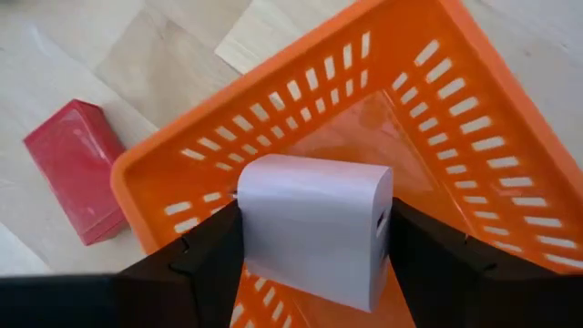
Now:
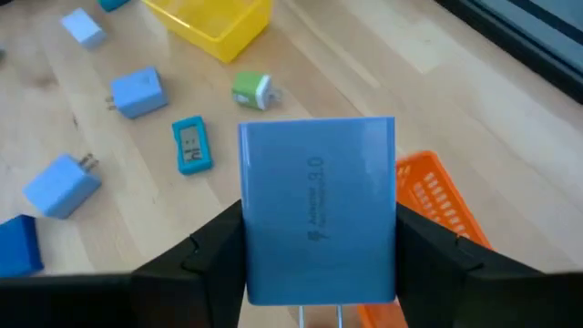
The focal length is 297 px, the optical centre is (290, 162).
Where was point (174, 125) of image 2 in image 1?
out of view
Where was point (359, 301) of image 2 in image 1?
moved
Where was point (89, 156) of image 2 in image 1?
out of view
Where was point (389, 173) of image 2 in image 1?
moved
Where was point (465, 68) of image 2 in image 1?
out of view
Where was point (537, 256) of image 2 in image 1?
out of view
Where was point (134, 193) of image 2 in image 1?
out of view
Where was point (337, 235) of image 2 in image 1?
moved
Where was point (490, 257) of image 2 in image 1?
on the gripper
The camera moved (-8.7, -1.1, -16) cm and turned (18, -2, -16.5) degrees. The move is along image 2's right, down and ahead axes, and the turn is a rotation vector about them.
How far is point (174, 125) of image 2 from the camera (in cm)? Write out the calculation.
In image 1: out of view, so can't triangulate
Estimated depth ≈ 33.7 cm
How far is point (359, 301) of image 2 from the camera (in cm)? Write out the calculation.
In image 1: it moved, so can't triangulate
Estimated depth ≈ 8.4 cm
